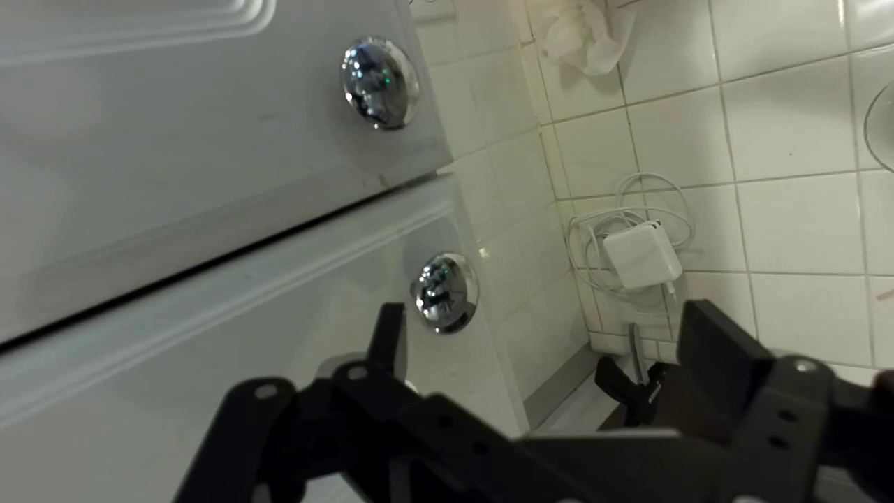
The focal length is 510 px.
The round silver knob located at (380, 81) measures 0.03 metres across.
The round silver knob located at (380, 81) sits 0.17 metres from the camera.
